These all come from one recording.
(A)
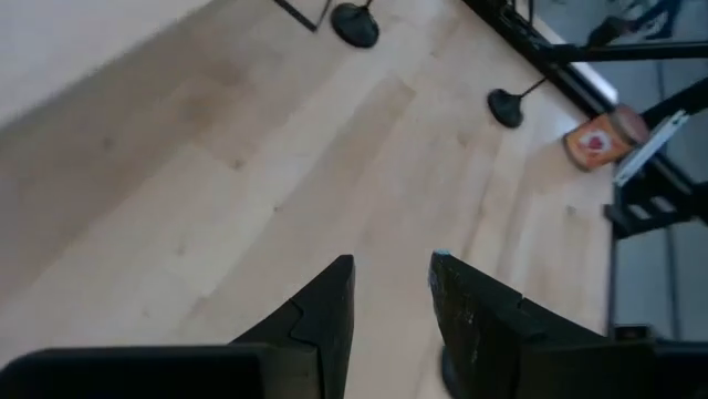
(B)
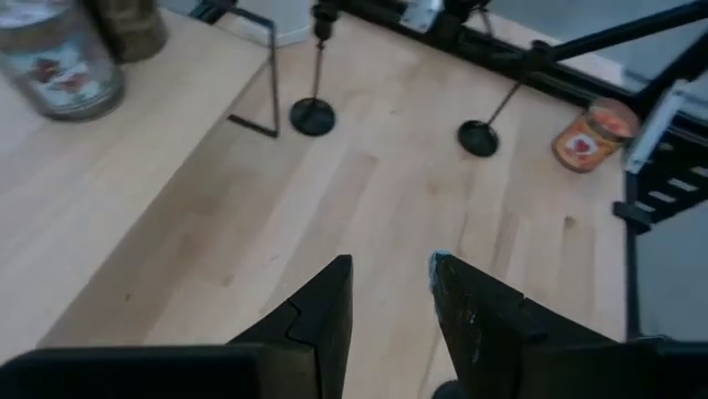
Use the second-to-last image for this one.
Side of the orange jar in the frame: right.
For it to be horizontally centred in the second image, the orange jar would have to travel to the left.
